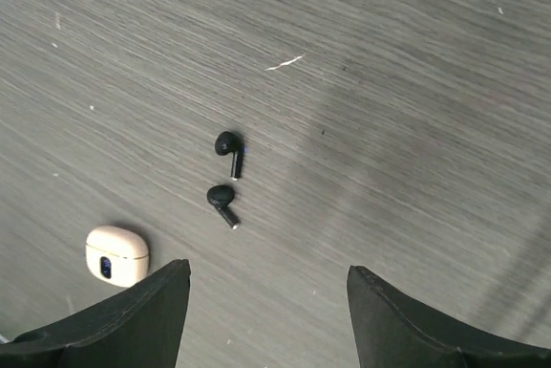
State whether the charging case near column 116, row 252 appears left or right of the gripper. Return JSON.
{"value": "left"}
Where's the black earbud near column 228, row 142 relative to the claw, left or right? Return JSON.
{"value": "left"}
The black earbud near column 228, row 142 is how far from the camera, in cm? Return JSON.
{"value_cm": 23.7}
